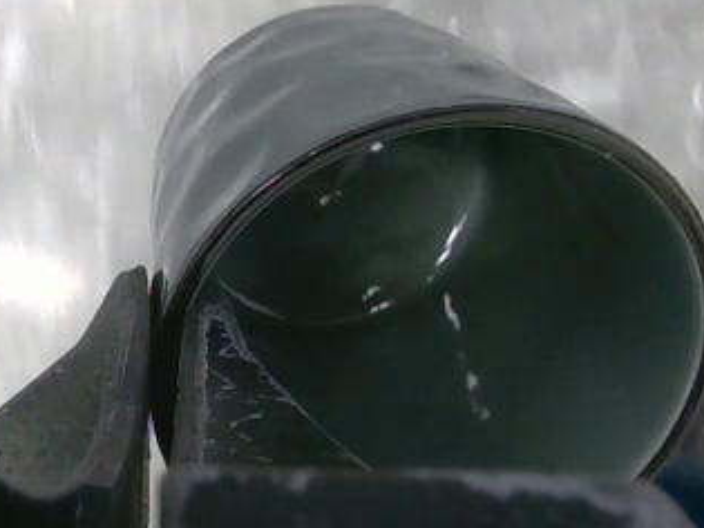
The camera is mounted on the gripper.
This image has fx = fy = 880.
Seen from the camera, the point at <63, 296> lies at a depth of 0.325 metres.
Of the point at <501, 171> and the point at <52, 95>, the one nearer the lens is the point at <501, 171>.
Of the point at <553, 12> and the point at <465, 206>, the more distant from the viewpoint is the point at <553, 12>.
